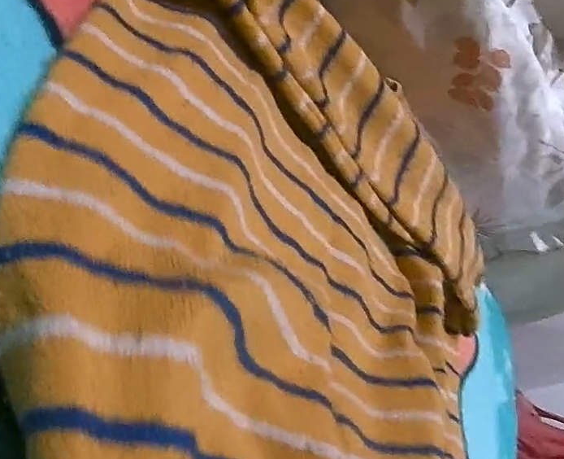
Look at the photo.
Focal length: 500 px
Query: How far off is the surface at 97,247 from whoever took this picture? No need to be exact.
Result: 0.13 meters
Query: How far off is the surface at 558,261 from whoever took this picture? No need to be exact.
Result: 0.67 meters
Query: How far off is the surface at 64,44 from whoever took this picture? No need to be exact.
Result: 0.17 meters
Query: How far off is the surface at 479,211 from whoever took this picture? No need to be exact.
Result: 0.61 meters
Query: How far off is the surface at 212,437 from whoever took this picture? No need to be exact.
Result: 0.14 meters
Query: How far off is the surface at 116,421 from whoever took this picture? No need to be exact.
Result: 0.10 meters
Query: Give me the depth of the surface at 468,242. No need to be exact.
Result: 0.41 meters
